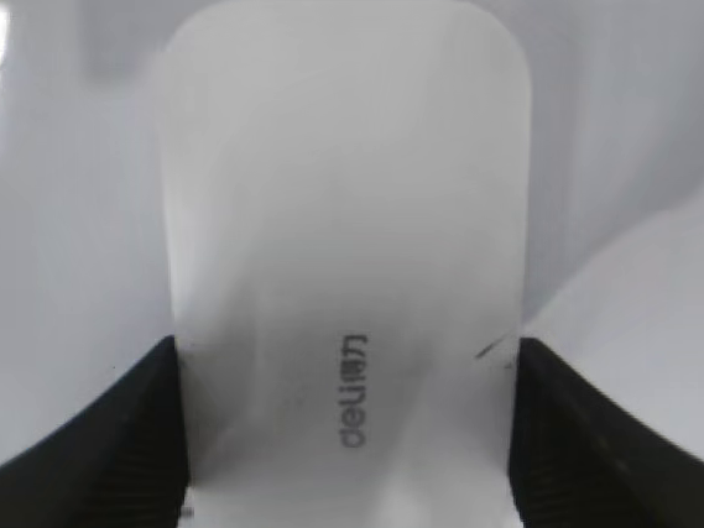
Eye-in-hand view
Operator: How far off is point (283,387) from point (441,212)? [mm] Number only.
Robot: 41
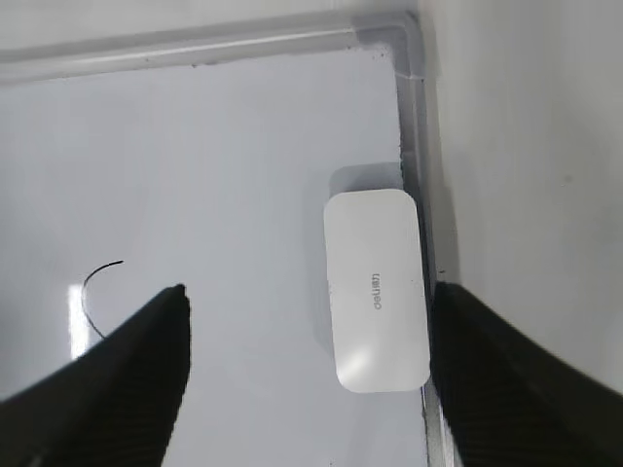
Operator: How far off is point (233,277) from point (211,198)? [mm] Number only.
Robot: 60
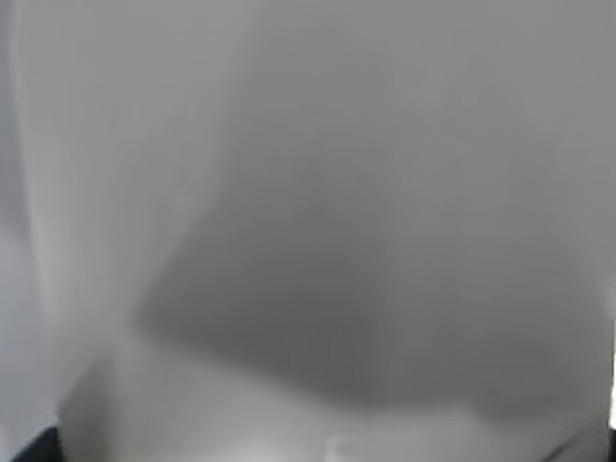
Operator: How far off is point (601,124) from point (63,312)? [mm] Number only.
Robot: 58
